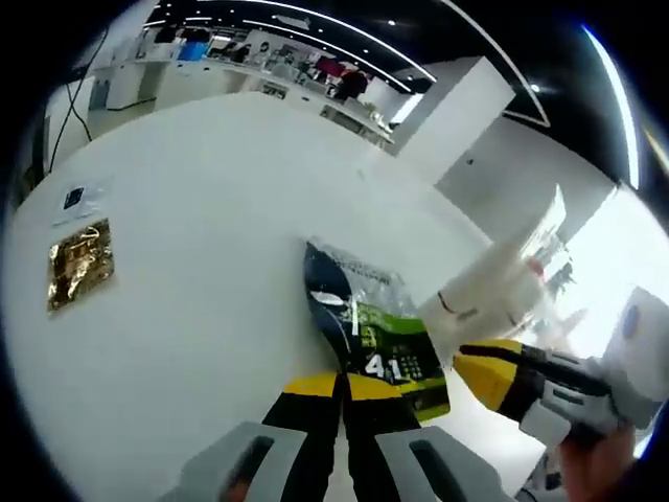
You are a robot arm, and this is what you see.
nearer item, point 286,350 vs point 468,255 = Point 286,350.
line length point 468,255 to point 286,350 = 21.3 in.
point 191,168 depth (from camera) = 6.8 in.
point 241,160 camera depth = 9.1 in.
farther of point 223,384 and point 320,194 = Point 320,194.
